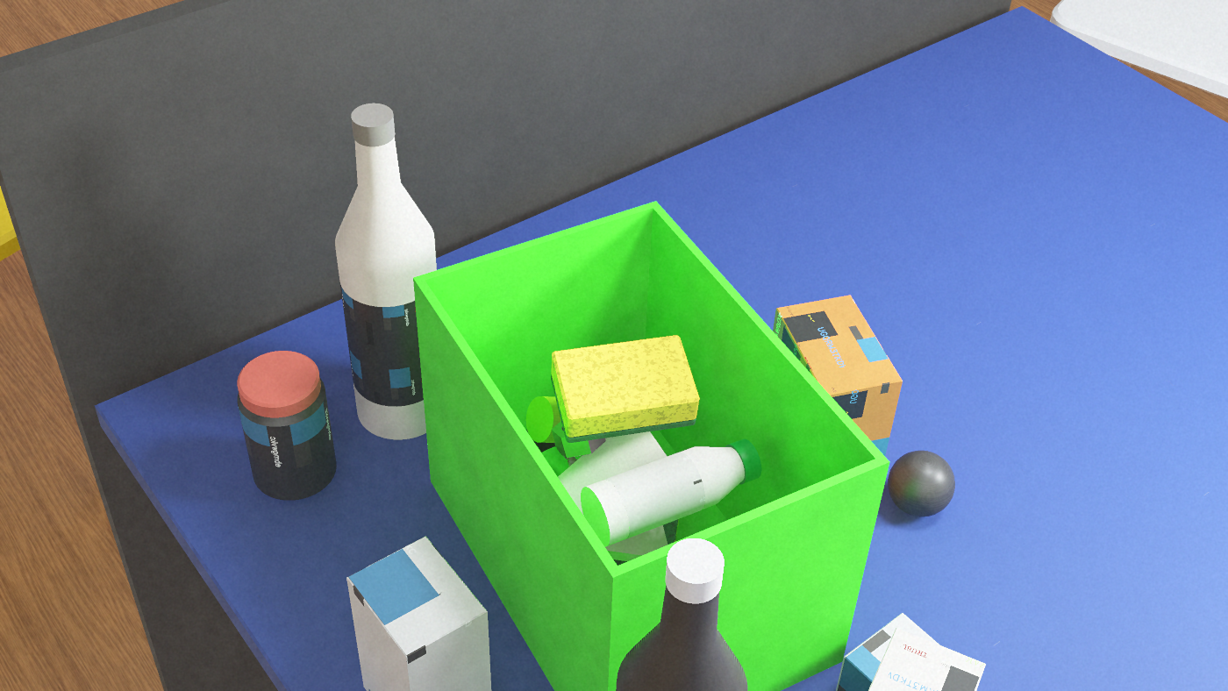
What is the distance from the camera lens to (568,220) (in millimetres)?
1448

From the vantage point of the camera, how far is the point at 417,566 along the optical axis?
3.186 feet

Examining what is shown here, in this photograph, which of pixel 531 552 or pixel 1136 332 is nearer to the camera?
pixel 531 552

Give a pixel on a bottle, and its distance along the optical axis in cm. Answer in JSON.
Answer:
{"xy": [383, 281], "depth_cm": 110.7}

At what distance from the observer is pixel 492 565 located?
110.1 cm

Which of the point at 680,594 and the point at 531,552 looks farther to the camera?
the point at 531,552

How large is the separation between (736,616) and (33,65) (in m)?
0.638

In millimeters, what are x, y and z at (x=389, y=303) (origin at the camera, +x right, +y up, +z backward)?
(-172, 32, -1123)

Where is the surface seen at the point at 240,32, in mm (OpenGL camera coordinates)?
(-294, 247, -1152)

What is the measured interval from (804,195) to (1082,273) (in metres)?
0.282

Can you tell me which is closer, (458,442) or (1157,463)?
(458,442)

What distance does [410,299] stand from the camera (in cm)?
112.7

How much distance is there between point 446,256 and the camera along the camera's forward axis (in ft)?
4.601

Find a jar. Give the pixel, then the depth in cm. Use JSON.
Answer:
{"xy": [286, 425], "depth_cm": 111.1}

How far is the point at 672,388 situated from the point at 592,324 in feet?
0.488

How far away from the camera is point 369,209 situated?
1084 millimetres

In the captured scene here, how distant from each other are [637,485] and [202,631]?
743 mm

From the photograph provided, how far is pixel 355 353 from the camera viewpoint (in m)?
1.176

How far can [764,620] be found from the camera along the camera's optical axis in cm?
98.0
